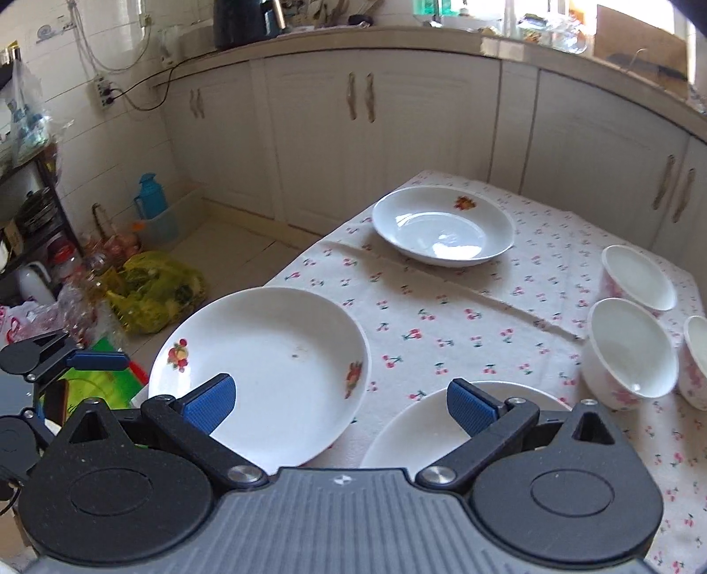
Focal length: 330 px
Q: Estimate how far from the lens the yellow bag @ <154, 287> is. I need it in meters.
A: 1.013 m
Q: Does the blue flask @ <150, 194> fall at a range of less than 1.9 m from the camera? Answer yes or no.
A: yes
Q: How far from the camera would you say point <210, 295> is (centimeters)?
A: 119.8 cm
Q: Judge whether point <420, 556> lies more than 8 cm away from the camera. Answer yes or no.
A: no
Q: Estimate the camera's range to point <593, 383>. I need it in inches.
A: 8.2 in
